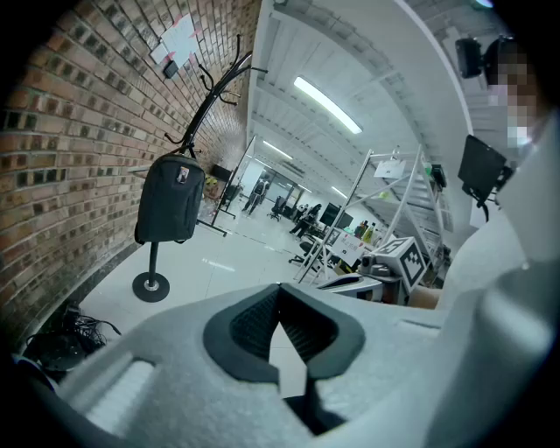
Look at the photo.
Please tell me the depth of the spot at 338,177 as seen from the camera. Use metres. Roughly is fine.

Depth: 4.35 m.

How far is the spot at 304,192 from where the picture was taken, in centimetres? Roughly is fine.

Around 461 cm.

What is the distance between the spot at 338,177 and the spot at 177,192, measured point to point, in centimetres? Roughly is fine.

I get 485 cm.

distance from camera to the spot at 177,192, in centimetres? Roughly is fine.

Roughly 50 cm.

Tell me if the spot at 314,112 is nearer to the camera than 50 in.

no

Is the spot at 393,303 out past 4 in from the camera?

yes

